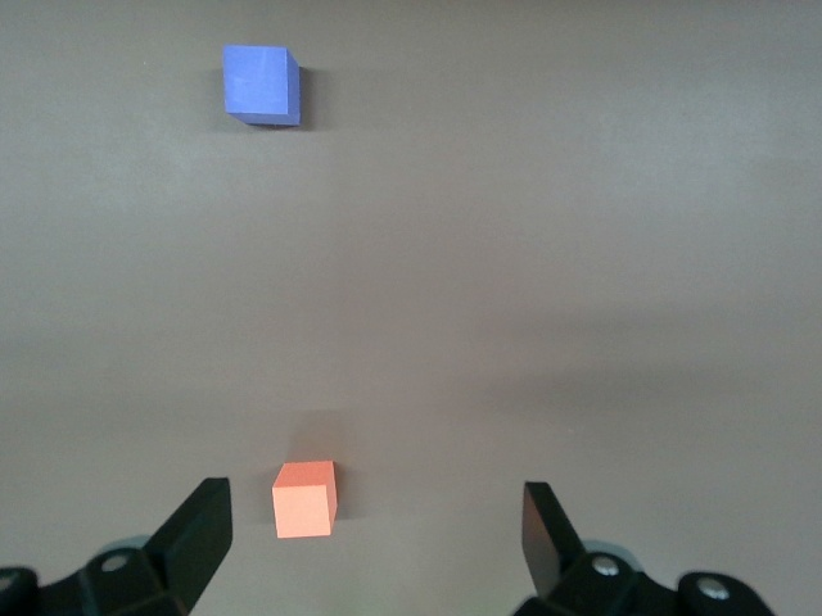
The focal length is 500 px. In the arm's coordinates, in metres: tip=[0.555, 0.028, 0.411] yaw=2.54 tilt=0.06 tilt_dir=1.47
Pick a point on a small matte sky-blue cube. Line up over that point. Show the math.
Small matte sky-blue cube: pixel (261, 76)
Spot straight below the gripper: (391, 303)
Offset right in the image ≈ -0.117 m
Offset up in the image ≈ 0.228 m
Image right, in the arm's axes = (cos(yaw), sin(yaw)) = (cos(2.54), sin(2.54)) = (-0.824, 0.566)
Image up, in the arm's axes = (-sin(yaw), cos(yaw)) = (-0.566, -0.824)
Move = offset right · image right + offset up · image up = -0.117 · (-0.824, 0.566) + 0.228 · (-0.566, -0.824) = (-0.033, -0.254) m
Target = tip + move = (0.555, 0.028) + (-0.033, -0.254) = (0.522, -0.226) m
Length of the move = √((-0.033)² + (-0.254)²) = 0.256 m
Already lined up (within 0.02 m)? 0.256 ≥ 0.02, so no
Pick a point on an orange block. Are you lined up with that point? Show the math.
Orange block: pixel (303, 493)
Spot straight below the gripper: (391, 303)
Offset right in the image ≈ -0.101 m
Offset up in the image ≈ -0.205 m
Image right, in the arm's axes = (cos(yaw), sin(yaw)) = (cos(2.54), sin(2.54)) = (-0.824, 0.566)
Image up, in the arm's axes = (-sin(yaw), cos(yaw)) = (-0.566, -0.824)
Move = offset right · image right + offset up · image up = -0.101 · (-0.824, 0.566) + (-0.205) · (-0.566, -0.824) = (0.199, 0.112) m
Target = tip + move = (0.555, 0.028) + (0.199, 0.112) = (0.754, 0.140) m
Length of the move = √(0.199² + 0.112²) = 0.228 m
Lined up (within 0.02 m)? 0.228 ≥ 0.02, so no
